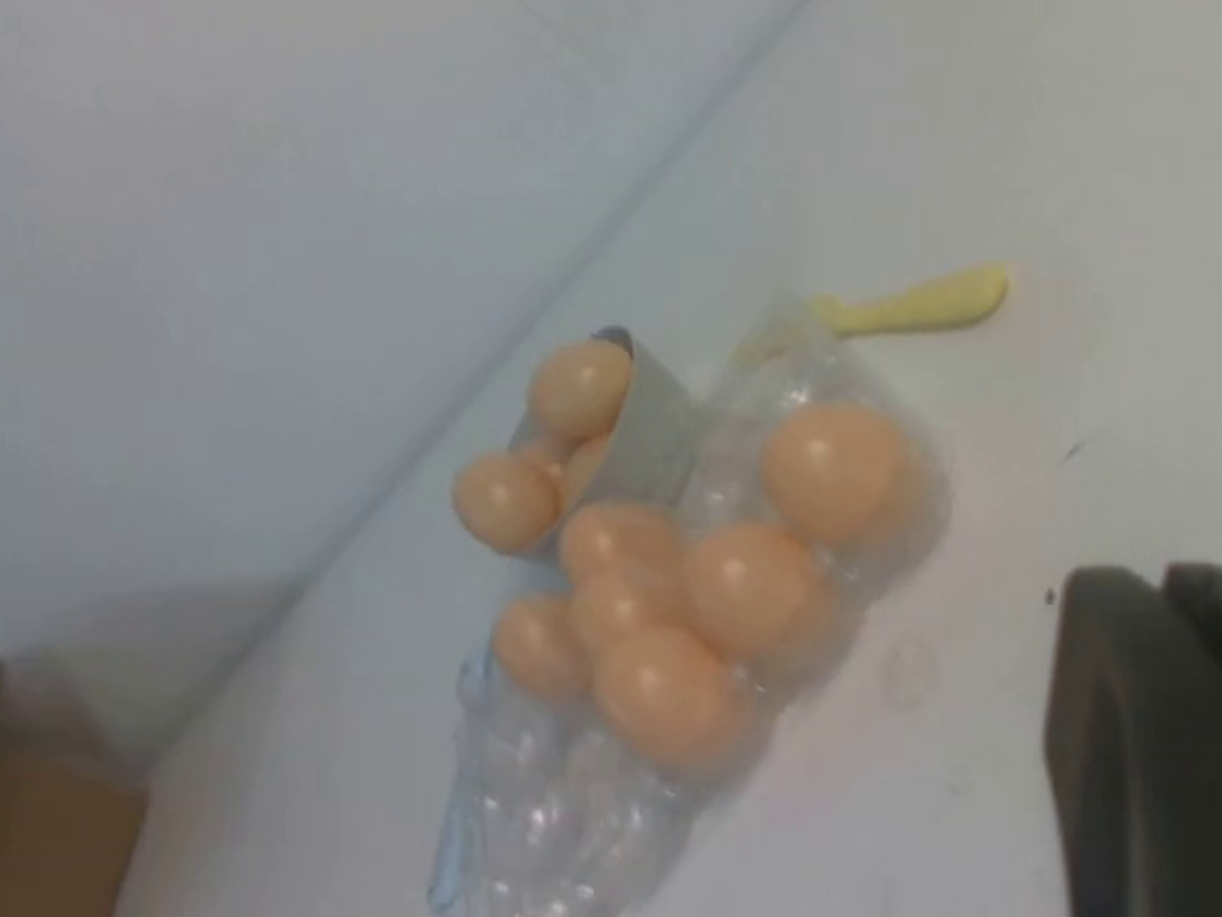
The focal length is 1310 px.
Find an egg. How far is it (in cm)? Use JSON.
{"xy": [579, 386], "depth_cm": 58.0}
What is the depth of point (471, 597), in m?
0.727
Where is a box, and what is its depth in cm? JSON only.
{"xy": [53, 829], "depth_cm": 107.4}
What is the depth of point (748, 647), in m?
0.411
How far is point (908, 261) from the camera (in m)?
0.498
